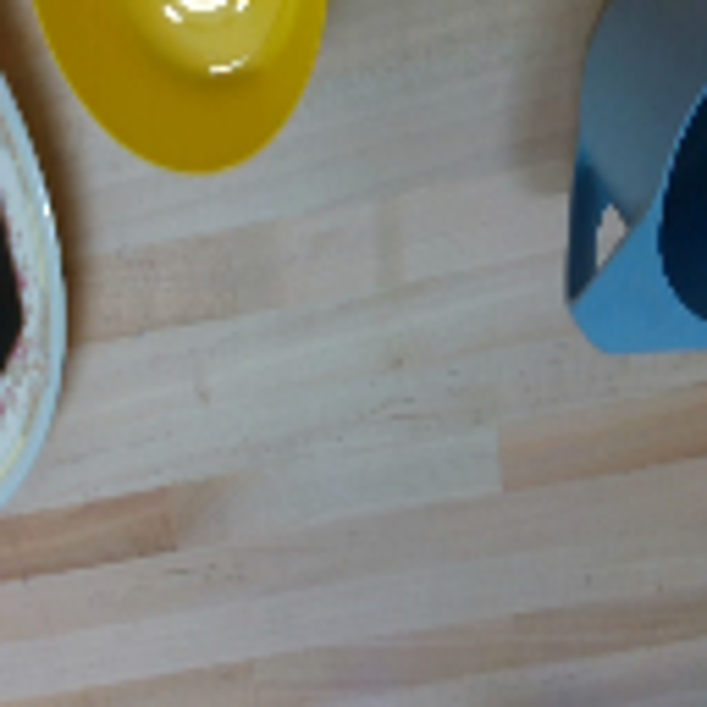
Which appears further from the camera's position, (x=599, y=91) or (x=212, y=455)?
(x=212, y=455)

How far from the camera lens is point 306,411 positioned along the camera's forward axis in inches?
15.09

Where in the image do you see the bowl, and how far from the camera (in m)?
(185,74), 0.313 m

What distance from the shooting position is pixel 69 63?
0.28 meters

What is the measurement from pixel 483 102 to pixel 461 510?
0.18 metres

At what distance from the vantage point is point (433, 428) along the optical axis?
387 millimetres

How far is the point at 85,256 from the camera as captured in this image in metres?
0.35

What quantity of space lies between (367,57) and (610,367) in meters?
0.18

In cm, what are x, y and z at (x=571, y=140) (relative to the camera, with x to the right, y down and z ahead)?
(10.4, -7.6, 33.0)

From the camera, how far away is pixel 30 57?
0.32 m

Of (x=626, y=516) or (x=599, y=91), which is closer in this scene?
(x=599, y=91)

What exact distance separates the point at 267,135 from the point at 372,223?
77mm

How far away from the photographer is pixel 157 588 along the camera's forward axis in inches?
16.73

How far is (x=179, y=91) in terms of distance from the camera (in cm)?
30.7

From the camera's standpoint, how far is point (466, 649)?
17.35 inches

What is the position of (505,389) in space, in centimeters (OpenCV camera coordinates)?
(8.4, 1.6, 37.8)

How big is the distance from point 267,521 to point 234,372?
7.7 cm
